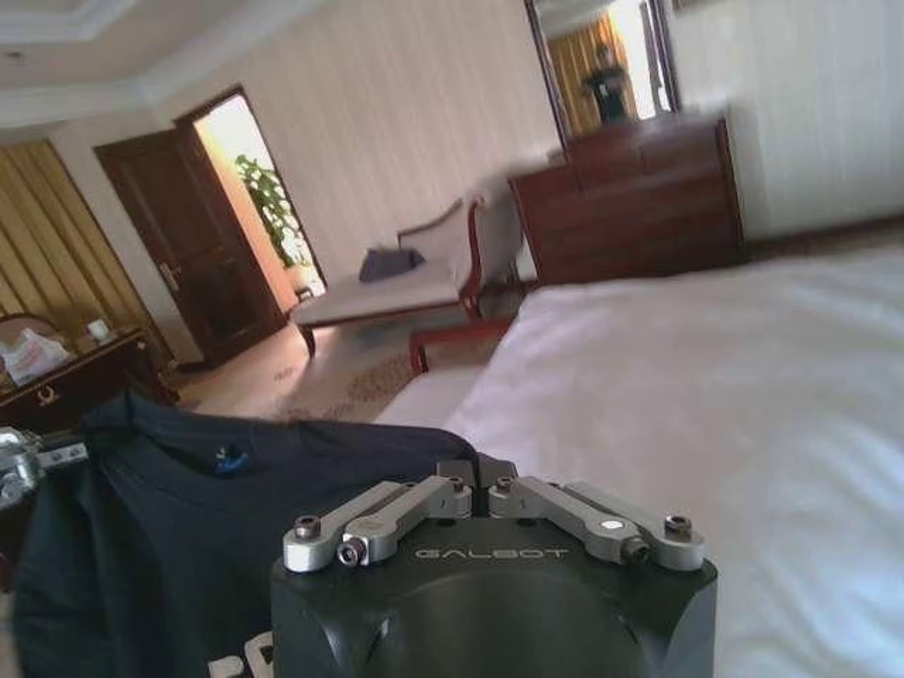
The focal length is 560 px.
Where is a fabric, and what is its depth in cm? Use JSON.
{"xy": [382, 264], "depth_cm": 410.3}
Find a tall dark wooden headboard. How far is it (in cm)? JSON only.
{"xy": [636, 201], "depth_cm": 298.1}
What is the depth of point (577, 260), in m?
3.284
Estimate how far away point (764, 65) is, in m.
2.839
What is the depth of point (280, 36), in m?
3.982
